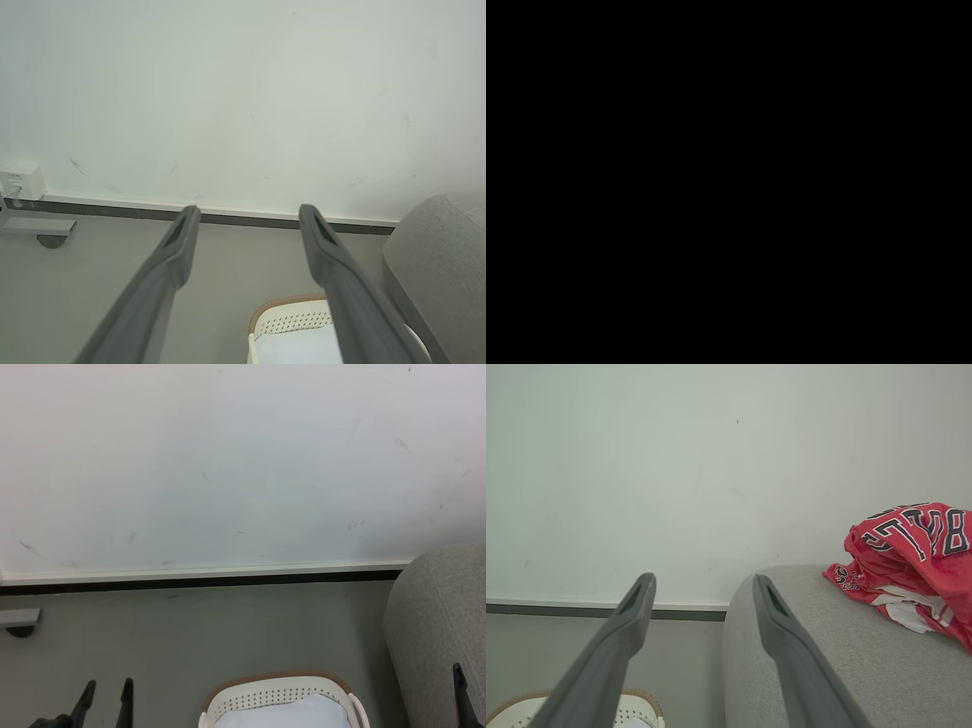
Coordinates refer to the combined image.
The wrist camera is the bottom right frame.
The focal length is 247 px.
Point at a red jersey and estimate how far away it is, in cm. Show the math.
Pixel: (933, 566)
Endpoints: (915, 632), (965, 509)
Apparent size = √((965 - 915)² + (632 - 509)²) = 133 px
Physical size ≈ 15.7 cm
Depth = focal length · physical size / apparent size = 247 · 15.7 / 133 = 29.2 cm
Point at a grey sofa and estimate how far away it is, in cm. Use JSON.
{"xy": [883, 674], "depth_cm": 24.8}
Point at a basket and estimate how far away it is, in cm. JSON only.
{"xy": [636, 713], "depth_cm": 46.6}
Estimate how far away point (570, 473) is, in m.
0.63
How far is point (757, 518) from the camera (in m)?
0.68
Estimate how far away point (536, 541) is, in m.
0.72
